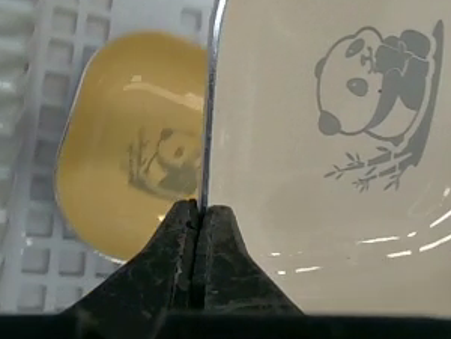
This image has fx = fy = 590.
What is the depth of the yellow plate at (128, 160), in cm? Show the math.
True size ≈ 13.2 cm
Edges: (104, 253), (168, 36)
Size in pixels = √((168 − 104)² + (253 − 36)²) = 226 px
Distance = focal length × true size ÷ size in pixels = 590 × 13.2 ÷ 226 = 34.5 cm
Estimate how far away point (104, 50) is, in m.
0.337
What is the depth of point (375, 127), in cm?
19.6
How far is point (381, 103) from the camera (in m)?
0.194
